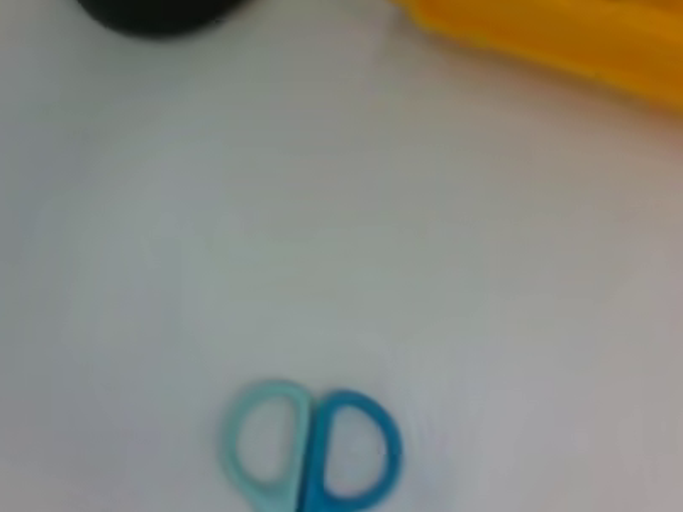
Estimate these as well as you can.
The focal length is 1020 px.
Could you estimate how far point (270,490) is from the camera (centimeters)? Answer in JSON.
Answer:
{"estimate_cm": 30.2}
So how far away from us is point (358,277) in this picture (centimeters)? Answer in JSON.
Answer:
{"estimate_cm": 31.9}
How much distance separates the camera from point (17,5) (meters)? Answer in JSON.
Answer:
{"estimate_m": 0.361}
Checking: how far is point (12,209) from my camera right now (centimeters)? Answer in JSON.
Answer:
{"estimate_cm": 33.8}
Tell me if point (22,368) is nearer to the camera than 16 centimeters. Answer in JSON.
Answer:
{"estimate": false}
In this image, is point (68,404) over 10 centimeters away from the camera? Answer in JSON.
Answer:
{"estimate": true}
